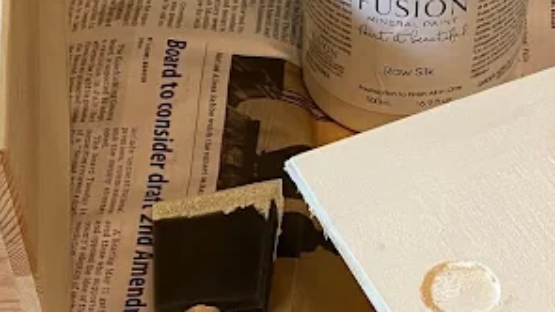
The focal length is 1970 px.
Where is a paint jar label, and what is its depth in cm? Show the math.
Location: (411, 34)
Edges: (303, 44), (523, 25)
Size in the image = √((523 - 303)² + (44 - 25)²) = 221 px
True size ≈ 8.1 cm
Depth = focal length · true size / size in the image = 1970 · 8.1 / 221 = 72.2 cm
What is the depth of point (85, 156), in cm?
75.4
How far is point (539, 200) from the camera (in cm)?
59.5
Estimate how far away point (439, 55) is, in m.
0.724
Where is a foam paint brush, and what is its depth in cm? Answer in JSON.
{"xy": [196, 301], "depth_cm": 67.8}
